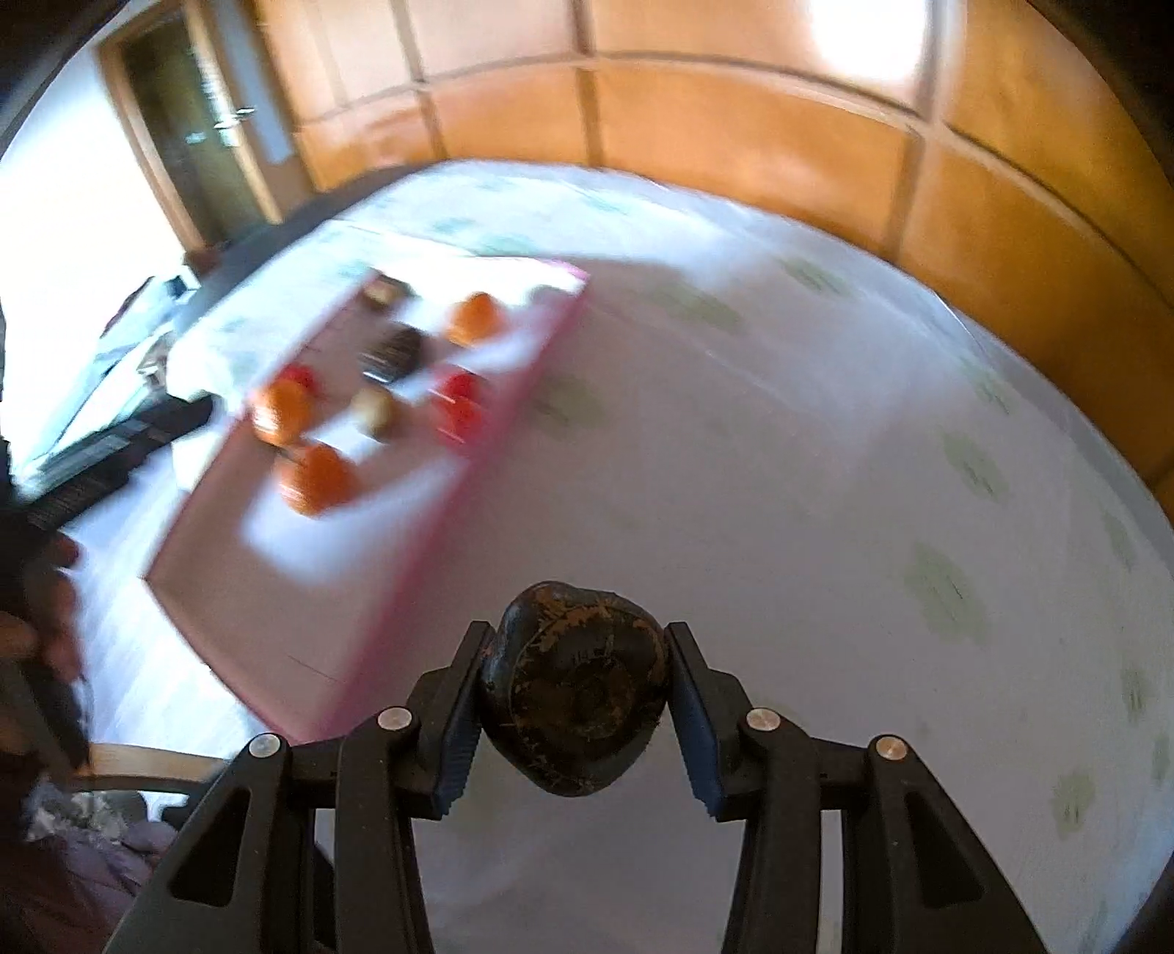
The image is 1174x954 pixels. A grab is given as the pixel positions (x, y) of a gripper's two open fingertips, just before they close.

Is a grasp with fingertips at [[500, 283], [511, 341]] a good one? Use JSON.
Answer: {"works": false, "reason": "slips"}

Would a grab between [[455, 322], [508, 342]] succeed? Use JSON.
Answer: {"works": true}

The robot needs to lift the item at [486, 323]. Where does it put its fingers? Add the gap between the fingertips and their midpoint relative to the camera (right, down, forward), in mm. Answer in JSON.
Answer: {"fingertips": [[442, 375], [513, 299]], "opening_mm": 80, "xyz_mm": [-62, -114, 266]}

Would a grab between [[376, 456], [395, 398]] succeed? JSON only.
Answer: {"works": true}

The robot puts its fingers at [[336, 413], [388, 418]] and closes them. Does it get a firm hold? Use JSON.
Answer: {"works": false, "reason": "finger_hits_object"}

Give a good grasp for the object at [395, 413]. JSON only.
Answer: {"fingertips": [[347, 425], [431, 422]]}

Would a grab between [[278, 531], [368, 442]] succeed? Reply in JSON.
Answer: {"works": true}

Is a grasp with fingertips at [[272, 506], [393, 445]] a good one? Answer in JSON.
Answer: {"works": true}

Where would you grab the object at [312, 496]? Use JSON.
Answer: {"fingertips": [[303, 538], [360, 456]]}

